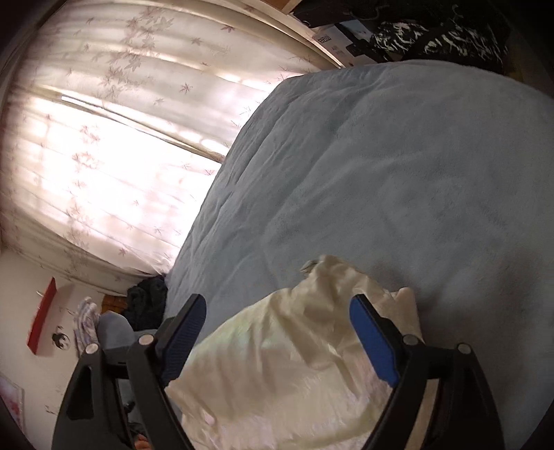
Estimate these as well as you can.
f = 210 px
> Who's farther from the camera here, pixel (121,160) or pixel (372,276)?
pixel (121,160)
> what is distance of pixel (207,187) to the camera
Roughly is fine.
47 inches
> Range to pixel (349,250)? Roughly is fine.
11 inches
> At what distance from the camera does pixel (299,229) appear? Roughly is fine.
15 inches
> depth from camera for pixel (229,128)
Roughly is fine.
40 inches
